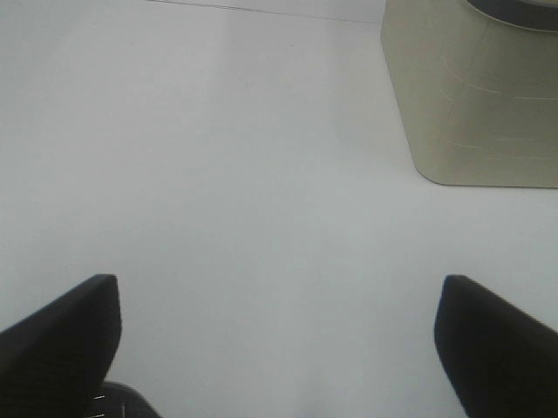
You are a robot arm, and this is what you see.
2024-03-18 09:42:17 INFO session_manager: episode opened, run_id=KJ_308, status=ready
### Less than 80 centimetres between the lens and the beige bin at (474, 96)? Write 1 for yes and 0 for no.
1

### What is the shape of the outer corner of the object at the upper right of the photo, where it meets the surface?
The corner is rounded.

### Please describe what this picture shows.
The picture shows a mostly bare, pale surface with a beige or olive-toned container-like object at the upper right and dark gripper fingers at the lower left and lower right.

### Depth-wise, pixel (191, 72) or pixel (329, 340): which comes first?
pixel (329, 340)

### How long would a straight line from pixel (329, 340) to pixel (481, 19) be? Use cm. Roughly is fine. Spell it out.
twenty-seven centimetres

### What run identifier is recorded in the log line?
KJ_308

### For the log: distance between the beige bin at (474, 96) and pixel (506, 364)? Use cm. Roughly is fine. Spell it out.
thirty-three centimetres

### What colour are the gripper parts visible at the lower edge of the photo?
Black.

